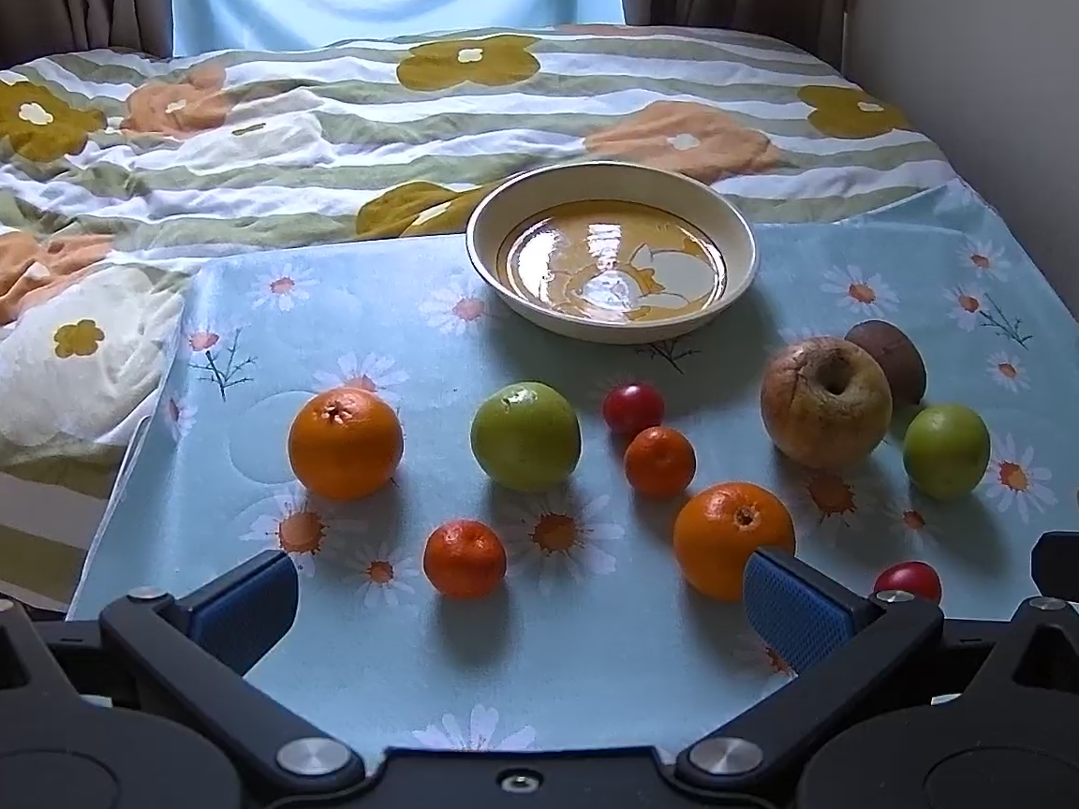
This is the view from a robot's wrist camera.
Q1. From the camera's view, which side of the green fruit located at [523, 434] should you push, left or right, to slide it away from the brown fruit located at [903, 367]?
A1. right

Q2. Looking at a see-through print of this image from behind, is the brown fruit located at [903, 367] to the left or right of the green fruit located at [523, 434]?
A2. left

